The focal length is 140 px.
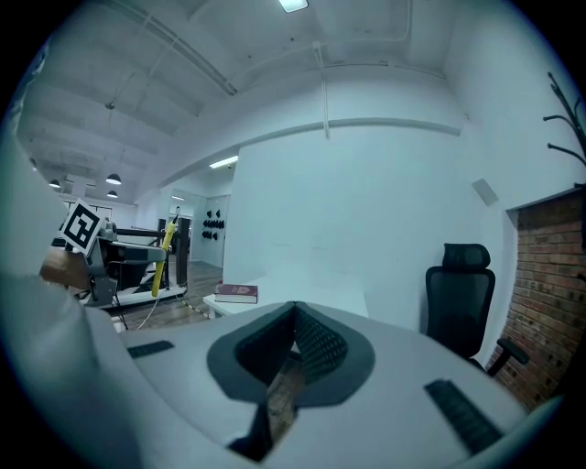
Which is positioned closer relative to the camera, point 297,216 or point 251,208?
point 297,216

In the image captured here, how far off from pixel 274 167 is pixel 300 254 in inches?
34.14

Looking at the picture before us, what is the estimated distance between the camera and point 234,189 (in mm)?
1447

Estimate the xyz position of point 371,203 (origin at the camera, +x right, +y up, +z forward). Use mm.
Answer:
(552, 221, 918)

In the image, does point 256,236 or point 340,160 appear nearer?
point 340,160

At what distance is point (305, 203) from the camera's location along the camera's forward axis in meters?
1.11

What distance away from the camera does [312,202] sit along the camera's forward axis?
3.573ft

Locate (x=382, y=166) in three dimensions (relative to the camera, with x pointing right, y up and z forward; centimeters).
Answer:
(66.8, 52.3, 89.7)

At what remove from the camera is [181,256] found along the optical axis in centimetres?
199.1

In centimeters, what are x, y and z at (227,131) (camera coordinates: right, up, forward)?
(-95.5, 145.3, 157.5)

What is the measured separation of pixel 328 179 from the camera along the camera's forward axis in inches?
41.48

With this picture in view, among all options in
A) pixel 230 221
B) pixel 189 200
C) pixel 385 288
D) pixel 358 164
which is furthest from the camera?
pixel 189 200

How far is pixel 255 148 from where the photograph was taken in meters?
1.39

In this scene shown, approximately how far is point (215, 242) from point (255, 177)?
4027mm

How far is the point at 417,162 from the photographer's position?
790 mm

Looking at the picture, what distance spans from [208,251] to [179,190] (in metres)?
2.40

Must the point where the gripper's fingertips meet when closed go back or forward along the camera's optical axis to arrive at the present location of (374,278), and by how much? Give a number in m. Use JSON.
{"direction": "forward", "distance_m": 0.763}

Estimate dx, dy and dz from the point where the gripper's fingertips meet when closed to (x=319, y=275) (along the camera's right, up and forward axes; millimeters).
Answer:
(189, -260, 917)

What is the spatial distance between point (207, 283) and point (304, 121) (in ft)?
11.34

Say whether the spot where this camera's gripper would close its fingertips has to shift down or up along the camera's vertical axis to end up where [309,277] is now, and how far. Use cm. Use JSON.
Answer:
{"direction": "down", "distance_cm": 28.2}

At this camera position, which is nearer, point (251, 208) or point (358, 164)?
point (358, 164)

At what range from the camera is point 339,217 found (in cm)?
100.1

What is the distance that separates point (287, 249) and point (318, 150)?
90.7 centimetres

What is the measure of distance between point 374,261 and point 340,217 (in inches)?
15.74

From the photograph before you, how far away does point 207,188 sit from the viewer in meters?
4.64

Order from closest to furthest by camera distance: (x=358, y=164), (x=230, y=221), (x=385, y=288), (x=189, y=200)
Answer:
(x=385, y=288), (x=358, y=164), (x=230, y=221), (x=189, y=200)

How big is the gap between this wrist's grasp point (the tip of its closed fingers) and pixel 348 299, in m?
0.85
